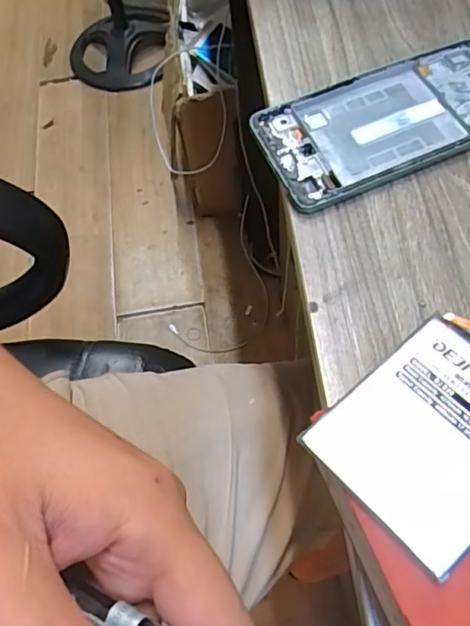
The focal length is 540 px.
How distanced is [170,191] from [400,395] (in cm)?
112.6

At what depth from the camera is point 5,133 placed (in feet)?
4.725

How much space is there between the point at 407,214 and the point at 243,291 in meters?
0.878

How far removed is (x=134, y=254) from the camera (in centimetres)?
122.7

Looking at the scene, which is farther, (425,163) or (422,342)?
(425,163)

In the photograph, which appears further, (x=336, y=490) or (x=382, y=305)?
(x=382, y=305)

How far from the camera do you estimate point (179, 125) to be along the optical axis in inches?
39.07

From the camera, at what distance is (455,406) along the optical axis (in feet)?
0.605

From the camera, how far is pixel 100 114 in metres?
1.414

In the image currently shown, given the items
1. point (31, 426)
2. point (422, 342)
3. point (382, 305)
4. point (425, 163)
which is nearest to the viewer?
point (31, 426)

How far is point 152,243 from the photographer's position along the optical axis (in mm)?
1212

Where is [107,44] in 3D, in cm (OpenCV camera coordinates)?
(-34.0, -71.2, 148.1)

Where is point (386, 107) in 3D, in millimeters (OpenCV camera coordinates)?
(86, -115, 310)

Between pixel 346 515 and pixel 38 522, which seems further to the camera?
pixel 346 515

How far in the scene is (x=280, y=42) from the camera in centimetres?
35.0

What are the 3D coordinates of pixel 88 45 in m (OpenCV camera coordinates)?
(-0.402, -0.732, 1.526)

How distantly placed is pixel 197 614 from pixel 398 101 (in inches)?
11.06

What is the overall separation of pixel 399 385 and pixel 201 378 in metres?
0.253

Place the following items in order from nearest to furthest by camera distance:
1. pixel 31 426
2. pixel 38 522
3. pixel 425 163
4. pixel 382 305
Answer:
pixel 38 522
pixel 31 426
pixel 382 305
pixel 425 163

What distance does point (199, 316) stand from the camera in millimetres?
1107

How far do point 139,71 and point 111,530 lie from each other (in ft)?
5.009

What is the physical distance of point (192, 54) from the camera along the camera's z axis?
101.8 centimetres

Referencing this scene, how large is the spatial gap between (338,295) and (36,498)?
166 mm
